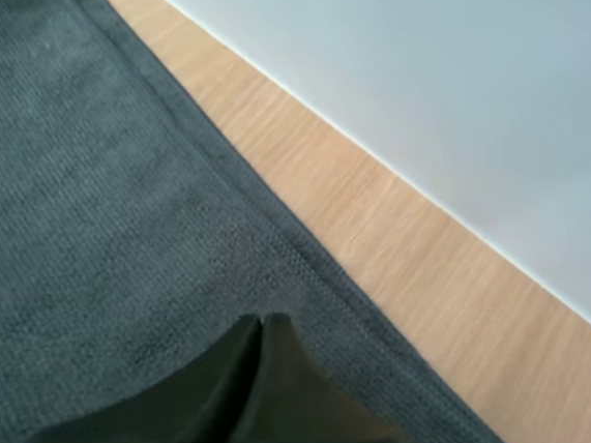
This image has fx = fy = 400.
Pixel (x=165, y=297) closer than pixel (x=282, y=22)?
Answer:
yes
Relative to the camera, is pixel (x=1, y=40) nearer than pixel (x=422, y=118)?
Answer:
no
Camera-to-pixel (x=347, y=177) range?
Answer:
About 0.173 m from the camera.
Give me the range from the camera to pixel (x=585, y=256).
Answer:
It's 0.145 m away.
How far is pixel (x=381, y=105) from me, looking through this camera?
Answer:
Depth: 0.166 m.
